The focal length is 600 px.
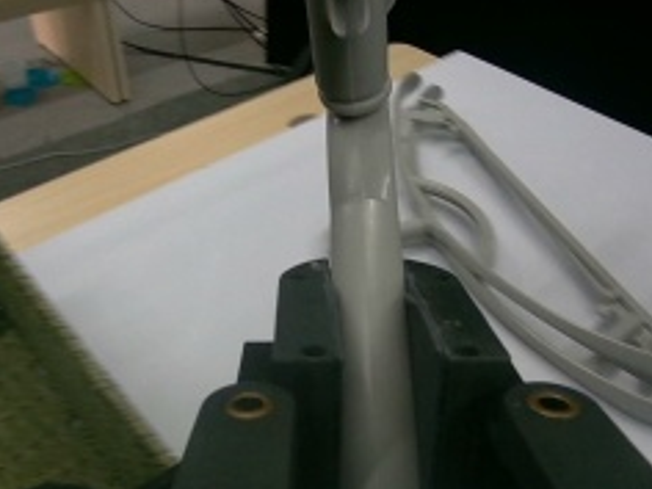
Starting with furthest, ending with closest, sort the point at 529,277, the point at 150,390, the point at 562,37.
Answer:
the point at 562,37 → the point at 529,277 → the point at 150,390

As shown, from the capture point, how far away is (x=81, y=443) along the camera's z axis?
346 millimetres

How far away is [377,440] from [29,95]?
6.814ft

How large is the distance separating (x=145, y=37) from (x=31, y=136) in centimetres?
66.4

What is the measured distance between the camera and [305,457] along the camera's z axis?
77 mm

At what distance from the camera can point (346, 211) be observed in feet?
0.384

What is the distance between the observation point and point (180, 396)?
1.252ft

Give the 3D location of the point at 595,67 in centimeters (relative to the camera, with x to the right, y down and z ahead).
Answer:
(48.9, -32.1, 110.7)

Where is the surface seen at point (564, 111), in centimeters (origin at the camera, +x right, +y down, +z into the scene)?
(26.5, -14.7, 67.4)

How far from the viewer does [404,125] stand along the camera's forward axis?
62.1cm

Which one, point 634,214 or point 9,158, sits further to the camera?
point 9,158

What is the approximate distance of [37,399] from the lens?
365mm

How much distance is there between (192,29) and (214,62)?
266 mm

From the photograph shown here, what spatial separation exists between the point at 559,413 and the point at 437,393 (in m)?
0.015

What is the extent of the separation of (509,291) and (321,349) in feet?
1.290

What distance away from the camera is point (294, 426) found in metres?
0.067

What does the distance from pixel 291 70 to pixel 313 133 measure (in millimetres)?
1257

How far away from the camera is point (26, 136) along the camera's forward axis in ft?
5.632

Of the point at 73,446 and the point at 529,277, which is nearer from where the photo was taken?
the point at 73,446

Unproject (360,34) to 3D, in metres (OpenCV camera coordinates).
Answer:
(0.006, -0.040, 0.115)

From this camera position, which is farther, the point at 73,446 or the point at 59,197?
the point at 59,197

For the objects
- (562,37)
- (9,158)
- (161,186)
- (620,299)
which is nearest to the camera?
(620,299)

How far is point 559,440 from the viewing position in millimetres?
64
